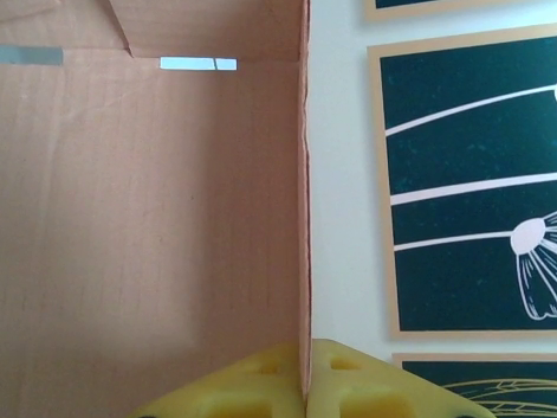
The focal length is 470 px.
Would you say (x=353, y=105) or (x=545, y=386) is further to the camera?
(x=545, y=386)

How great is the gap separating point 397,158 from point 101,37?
38.5cm

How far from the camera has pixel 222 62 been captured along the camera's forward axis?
11.3cm

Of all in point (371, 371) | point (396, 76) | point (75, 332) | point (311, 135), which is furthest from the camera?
point (311, 135)

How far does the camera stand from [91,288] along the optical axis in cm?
9.9

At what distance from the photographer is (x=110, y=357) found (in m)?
0.10

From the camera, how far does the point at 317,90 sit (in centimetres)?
45.1

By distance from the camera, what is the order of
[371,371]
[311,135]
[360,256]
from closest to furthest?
[371,371] < [311,135] < [360,256]

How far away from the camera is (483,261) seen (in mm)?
487

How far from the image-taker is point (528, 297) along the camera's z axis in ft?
1.62

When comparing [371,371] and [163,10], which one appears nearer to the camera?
[371,371]

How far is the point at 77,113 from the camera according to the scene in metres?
0.11

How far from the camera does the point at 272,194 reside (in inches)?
3.97

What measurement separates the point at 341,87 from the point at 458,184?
0.15m

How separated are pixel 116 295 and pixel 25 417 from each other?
0.03 m

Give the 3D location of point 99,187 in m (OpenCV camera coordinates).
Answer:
(-0.040, -0.005, 0.105)

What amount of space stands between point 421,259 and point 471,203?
0.08 meters

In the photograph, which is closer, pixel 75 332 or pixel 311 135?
pixel 75 332

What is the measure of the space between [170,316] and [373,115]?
38.9cm

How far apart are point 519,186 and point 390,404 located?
0.44 meters

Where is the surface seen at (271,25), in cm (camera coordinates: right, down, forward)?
(-0.2, -4.2, 10.6)

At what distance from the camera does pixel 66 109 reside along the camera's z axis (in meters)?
0.11

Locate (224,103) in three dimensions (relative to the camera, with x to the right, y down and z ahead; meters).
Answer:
(-0.013, -0.025, 0.110)
